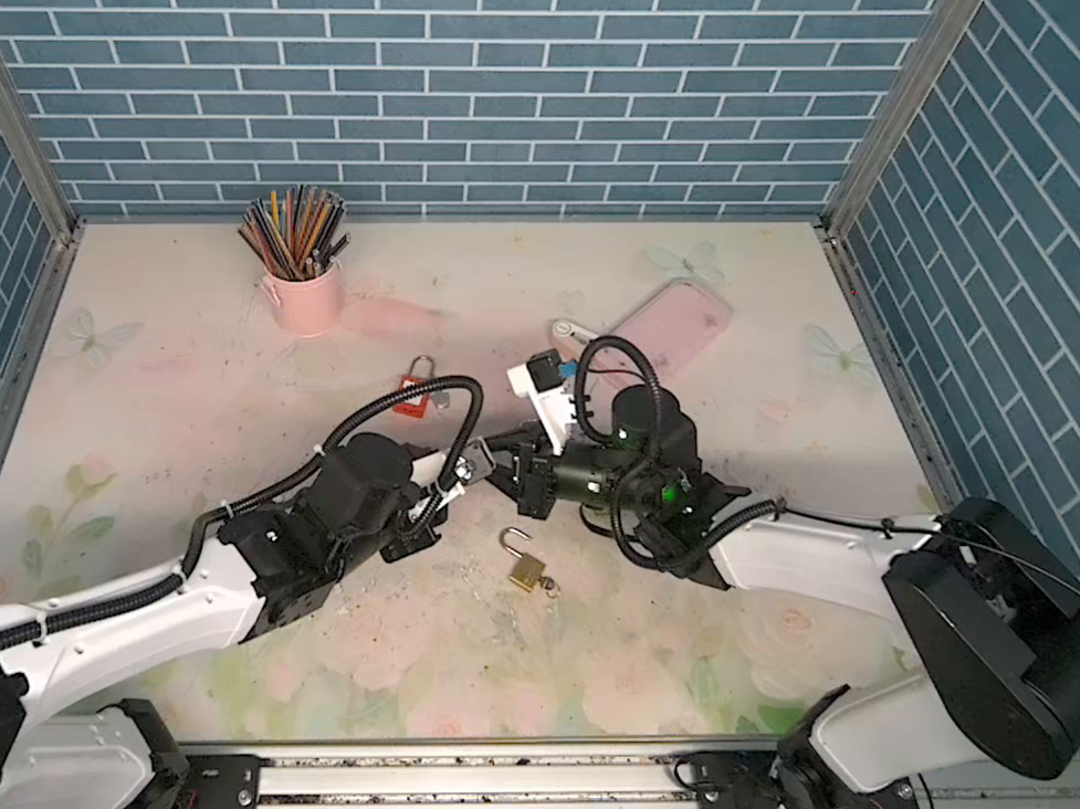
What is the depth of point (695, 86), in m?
1.094
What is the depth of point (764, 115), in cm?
113.2
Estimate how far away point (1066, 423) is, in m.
0.837
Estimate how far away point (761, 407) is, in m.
1.049
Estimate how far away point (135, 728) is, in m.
0.649
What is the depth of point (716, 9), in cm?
100.3
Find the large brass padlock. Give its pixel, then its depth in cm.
(525, 571), 88.2 cm
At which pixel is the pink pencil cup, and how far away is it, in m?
(311, 308), 1.067 m
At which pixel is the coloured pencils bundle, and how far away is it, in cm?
(297, 232), 105.4 cm
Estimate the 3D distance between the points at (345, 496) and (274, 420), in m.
0.439
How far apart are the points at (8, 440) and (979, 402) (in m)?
1.181
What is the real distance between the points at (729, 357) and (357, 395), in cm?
49.7
